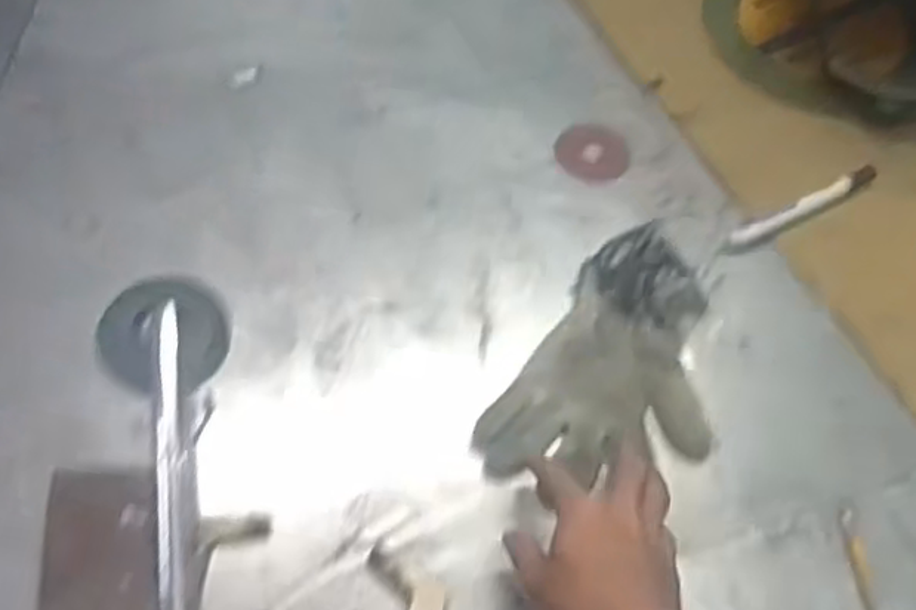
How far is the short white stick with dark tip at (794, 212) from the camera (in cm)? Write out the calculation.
Edge pixels: (722, 250), (876, 174)
Physical size ≈ 13.7 cm
Size in the image = √((876 − 722)² + (250 − 174)²) = 172 px
Focal length ≈ 950 px
Depth = focal length × physical size ÷ size in the image = 950 × 13.7 ÷ 172 = 75.7 cm
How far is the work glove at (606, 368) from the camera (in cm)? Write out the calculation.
Edge pixels: (592, 254), (592, 481)
Physical size ≈ 16.2 cm
Size in the image = 481 − 254 = 227 px
Depth = focal length × physical size ÷ size in the image = 950 × 16.2 ÷ 227 = 67.8 cm
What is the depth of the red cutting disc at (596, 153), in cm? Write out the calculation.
Edge pixels: (553, 153), (631, 153)
Physical size ≈ 6.6 cm
Size in the image = 631 − 553 = 78 px
Depth = focal length × physical size ÷ size in the image = 950 × 6.6 ÷ 78 = 80.4 cm
